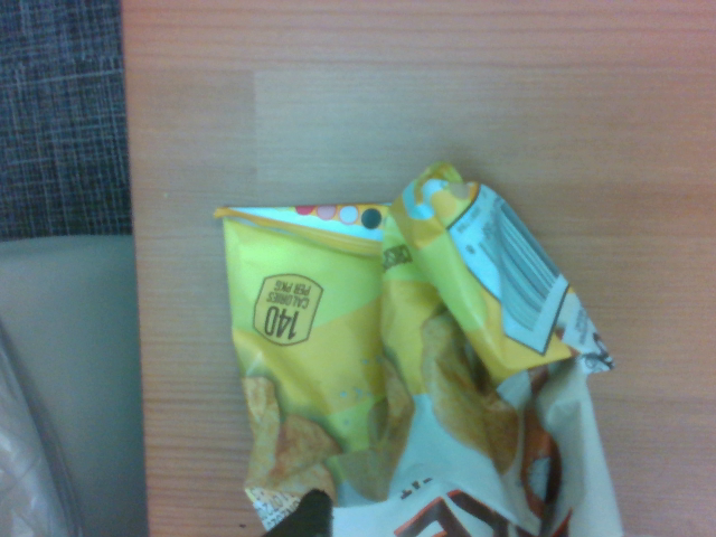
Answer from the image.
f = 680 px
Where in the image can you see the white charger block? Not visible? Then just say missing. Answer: missing
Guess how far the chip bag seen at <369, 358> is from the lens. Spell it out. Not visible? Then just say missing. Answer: sixteen centimetres
